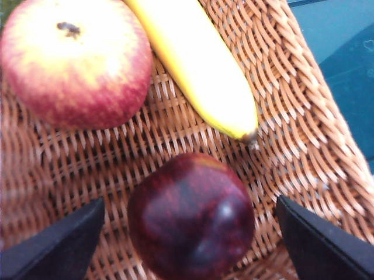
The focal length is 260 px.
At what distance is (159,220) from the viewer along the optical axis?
10.6 cm

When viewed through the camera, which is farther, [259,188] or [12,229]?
[259,188]

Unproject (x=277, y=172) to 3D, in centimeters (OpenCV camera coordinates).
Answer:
(5.6, 2.1, 17.1)

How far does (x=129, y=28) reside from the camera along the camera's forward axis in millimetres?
123

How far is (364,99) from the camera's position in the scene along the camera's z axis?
0.722ft

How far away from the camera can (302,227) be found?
9.7 cm

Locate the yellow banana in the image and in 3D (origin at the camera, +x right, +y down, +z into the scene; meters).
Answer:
(196, 70), at (0.003, -0.040, 0.151)

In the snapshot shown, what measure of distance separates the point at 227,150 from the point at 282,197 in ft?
0.23

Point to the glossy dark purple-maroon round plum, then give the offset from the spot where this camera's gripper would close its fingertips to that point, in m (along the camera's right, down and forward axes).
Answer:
(191, 216), offset (-0.001, 0.001, -0.017)

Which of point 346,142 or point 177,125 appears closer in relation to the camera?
point 346,142

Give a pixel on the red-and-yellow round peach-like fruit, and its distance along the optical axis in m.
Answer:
(75, 61), 0.112 m

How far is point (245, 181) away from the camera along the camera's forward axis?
179mm

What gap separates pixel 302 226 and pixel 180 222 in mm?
45

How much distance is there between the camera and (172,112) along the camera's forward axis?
18.3 cm

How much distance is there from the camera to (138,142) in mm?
176

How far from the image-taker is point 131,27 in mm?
125

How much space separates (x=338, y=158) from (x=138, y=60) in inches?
4.49

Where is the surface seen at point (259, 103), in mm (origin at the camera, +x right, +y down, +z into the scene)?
(44, -25, 173)

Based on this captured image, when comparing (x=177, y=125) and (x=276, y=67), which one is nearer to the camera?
(x=276, y=67)

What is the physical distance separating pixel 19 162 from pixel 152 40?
0.332 ft
